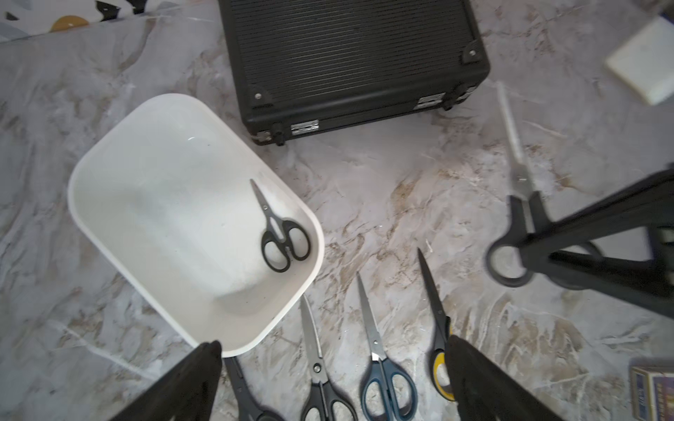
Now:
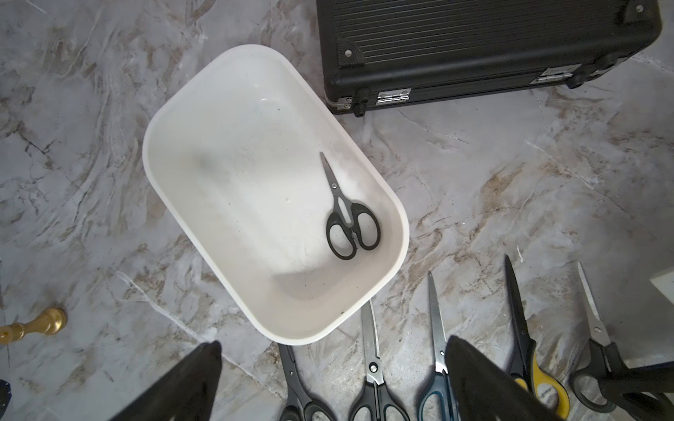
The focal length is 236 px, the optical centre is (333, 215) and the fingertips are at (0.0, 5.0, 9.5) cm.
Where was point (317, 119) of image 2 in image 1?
[242, 151]
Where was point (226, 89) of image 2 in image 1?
[153, 132]
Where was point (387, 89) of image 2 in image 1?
[297, 122]
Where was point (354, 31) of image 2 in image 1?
[263, 78]
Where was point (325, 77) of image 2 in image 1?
[242, 116]
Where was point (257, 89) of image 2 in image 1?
[182, 130]
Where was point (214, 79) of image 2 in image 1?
[138, 124]
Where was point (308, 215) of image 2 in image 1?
[244, 237]
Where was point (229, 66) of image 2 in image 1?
[152, 112]
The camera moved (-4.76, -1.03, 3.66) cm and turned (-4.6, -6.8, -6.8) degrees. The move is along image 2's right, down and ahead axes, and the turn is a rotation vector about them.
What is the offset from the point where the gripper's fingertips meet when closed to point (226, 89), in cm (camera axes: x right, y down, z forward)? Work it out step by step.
Match in image 1: (153, 132)
Lens distortion: small
With the camera's turn undone = (153, 132) rotated by (4.6, 6.8, 6.8) degrees = (200, 99)
Disparity in x = 200 - 226 = -26 px
Pixels from centre = 200 - 333 = -133 px
Depth = (focal length · move right - pixels from centre · move ahead) / disparity = (236 · (-4.76) - (-133) · 3.66) / (-26) = (-1123.36 - (-486.78)) / (-26) = -636.58 / (-26) = 24.5 cm
Right of the camera ≈ -11.1 cm
Down from the camera ≈ -12.3 cm
Offset = (right, down, depth) - fingertips = (-11.1, -12.3, 24.5) - (0.0, 5.0, 9.5) = (-11.1, -17.3, 15.0) cm
Between the fingers? no
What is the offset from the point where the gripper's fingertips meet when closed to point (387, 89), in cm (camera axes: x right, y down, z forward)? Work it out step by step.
Match in image 1: (297, 122)
Lens distortion: small
With the camera's turn undone = (297, 122) rotated by (4.6, 6.8, 6.8) degrees = (337, 98)
Disparity in x = 337 - 387 = -50 px
Pixels from centre = 337 - 333 = 4 px
Depth = (focal length · move right - pixels from centre · move ahead) / disparity = (236 · (-4.76) - 4 · 3.66) / (-50) = (-1123.36 - 14.64) / (-50) = -1138 / (-50) = 22.8 cm
Right of the camera ≈ 5.1 cm
Down from the camera ≈ -11.4 cm
Offset = (right, down, depth) - fingertips = (5.1, -11.4, 22.8) - (0.0, 5.0, 9.5) = (5.1, -16.4, 13.3) cm
Between the fingers? no
